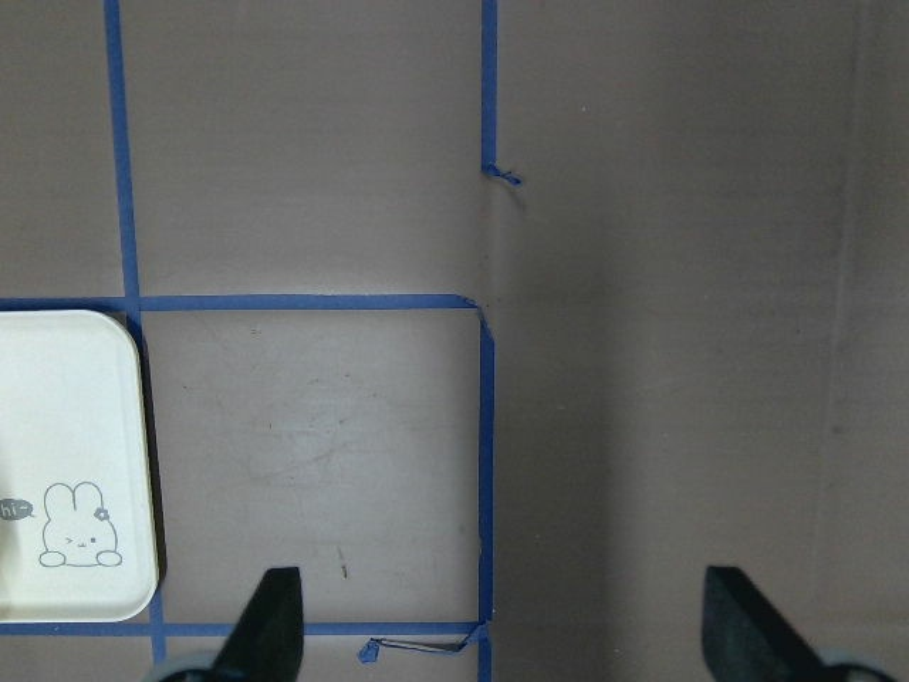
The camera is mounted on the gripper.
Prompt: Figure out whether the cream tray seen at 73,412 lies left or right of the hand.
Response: Left

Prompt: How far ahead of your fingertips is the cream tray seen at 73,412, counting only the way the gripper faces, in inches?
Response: Roughly 11.6 in

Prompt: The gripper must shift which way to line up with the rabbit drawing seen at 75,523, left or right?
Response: Left

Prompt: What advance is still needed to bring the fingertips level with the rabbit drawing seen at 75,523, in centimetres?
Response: Roughly 29.7 cm

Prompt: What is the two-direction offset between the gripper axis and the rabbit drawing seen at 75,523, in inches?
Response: Left: 11.3 in and down: 4.1 in

